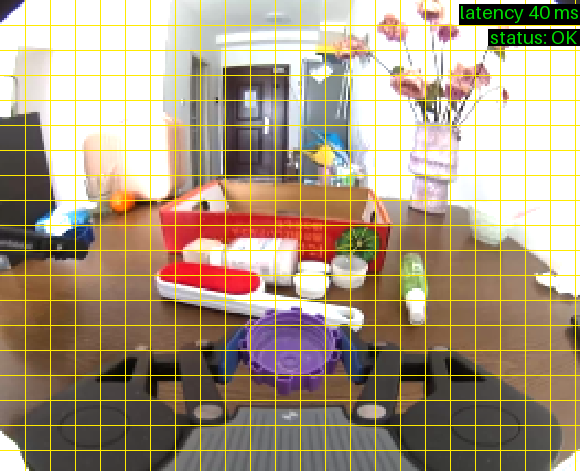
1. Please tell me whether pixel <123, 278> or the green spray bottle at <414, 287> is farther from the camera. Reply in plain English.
Pixel <123, 278> is further.
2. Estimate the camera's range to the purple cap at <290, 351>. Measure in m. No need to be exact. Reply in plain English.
About 0.13 m.
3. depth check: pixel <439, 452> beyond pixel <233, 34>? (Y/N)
N.
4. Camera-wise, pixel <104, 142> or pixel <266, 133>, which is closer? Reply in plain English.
Pixel <104, 142>, by the look of it.
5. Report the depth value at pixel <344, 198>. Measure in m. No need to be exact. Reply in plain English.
0.56 m, roughly.
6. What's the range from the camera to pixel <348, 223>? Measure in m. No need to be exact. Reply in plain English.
0.35 m or so.
